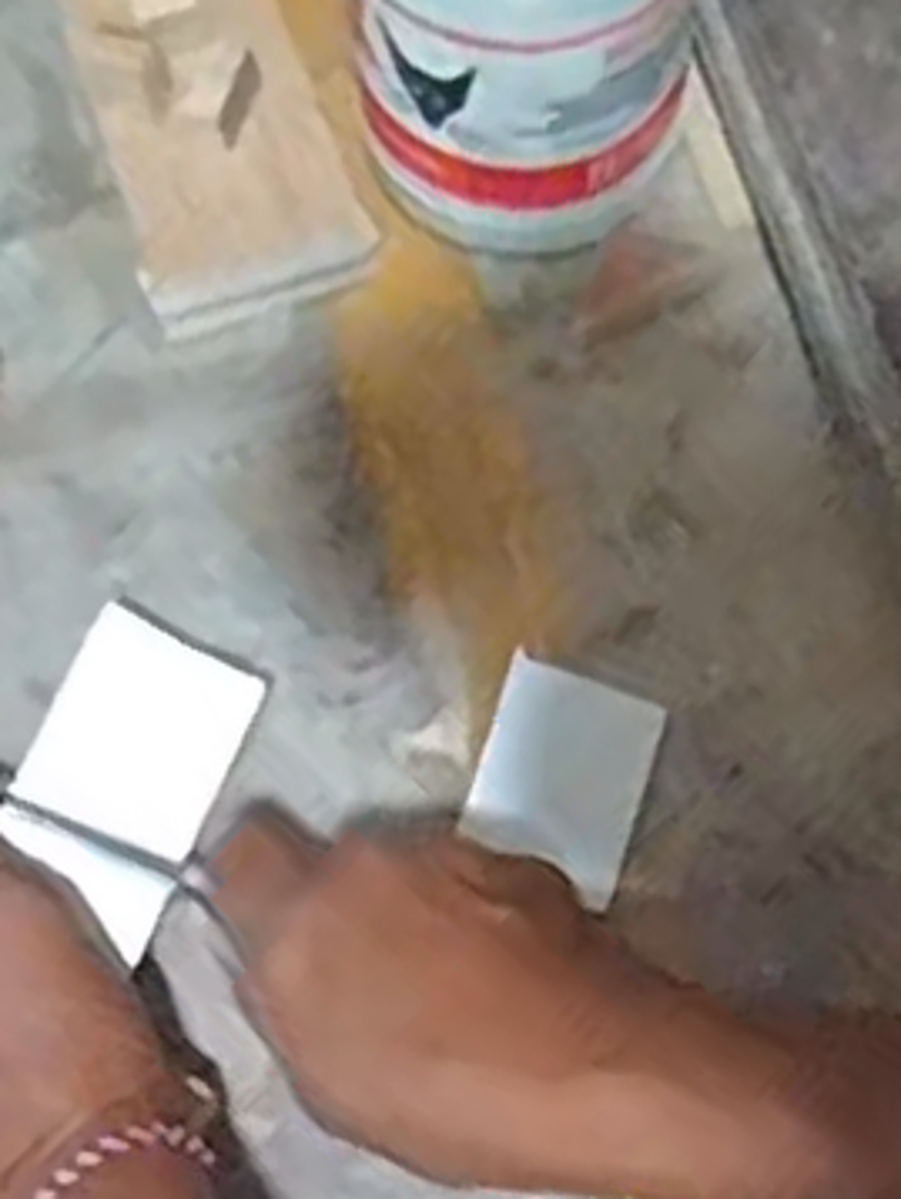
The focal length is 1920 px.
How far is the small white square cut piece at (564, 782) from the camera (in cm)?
52.5
